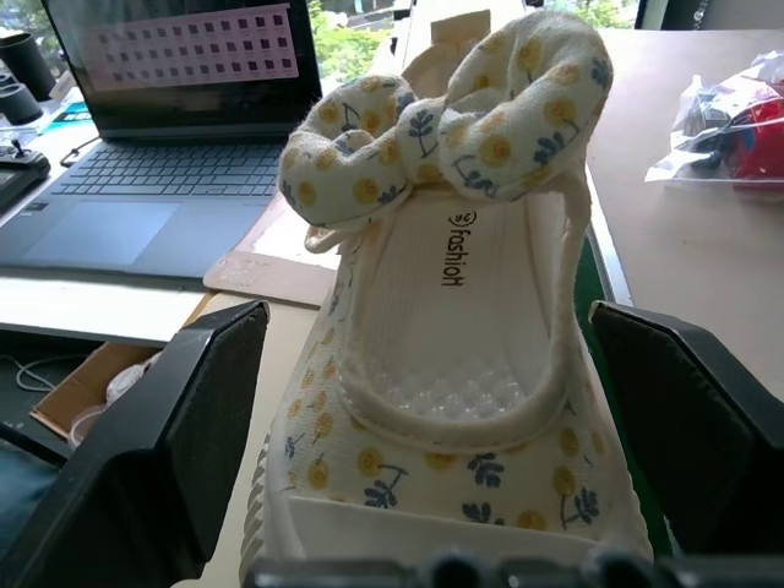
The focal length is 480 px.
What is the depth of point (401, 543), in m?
0.081
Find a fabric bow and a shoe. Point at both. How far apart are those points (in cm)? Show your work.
Fabric bow: at (518, 110), depth: about 8.6 cm
Shoe: at (445, 422), depth: about 8.8 cm
Gap across the image: about 5.8 cm
Depth gap = 8.8 - 8.6 = 0.2 cm
Total distance = sqrt(gap across the image^2 + depth gap^2) = sqrt(5.8^2 + 0.2^2) = 5.8 cm
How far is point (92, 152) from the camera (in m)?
0.558
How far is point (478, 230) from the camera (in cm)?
11.1
